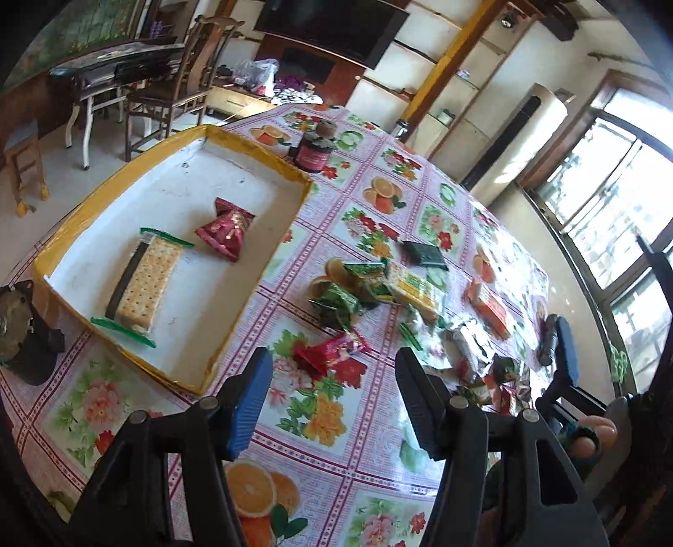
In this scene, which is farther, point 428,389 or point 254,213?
point 254,213

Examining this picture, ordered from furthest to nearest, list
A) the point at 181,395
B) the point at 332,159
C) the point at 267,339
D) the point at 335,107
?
1. the point at 335,107
2. the point at 332,159
3. the point at 267,339
4. the point at 181,395

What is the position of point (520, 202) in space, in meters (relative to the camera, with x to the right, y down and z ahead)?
(1.489, -0.658, 1.595)

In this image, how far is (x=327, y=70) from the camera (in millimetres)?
1753

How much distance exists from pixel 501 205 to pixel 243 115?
7.629 ft

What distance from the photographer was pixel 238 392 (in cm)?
8.0

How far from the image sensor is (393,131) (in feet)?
6.094

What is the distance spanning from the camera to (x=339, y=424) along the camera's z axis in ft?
0.649

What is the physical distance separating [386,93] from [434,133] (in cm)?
55.4

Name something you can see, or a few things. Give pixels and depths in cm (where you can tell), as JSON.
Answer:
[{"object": "desk", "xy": [126, 80]}, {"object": "red packet", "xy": [330, 354], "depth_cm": 21.7}, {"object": "dark red snack bag", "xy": [225, 234], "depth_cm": 22.8}, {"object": "yellow-rimmed white tray", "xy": [269, 160], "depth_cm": 31.9}, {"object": "dark jar", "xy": [313, 152], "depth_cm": 37.6}, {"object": "cracker pack", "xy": [141, 286], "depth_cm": 16.6}]

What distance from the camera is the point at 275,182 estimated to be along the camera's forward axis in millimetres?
334

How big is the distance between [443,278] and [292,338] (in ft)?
0.895

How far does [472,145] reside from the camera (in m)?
1.771

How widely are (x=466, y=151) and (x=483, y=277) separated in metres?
1.991

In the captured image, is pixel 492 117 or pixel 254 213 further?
pixel 492 117

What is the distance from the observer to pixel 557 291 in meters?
1.089

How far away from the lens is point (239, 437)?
0.224ft

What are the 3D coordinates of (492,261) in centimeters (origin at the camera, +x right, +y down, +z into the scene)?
(33.0, -4.9, 46.8)
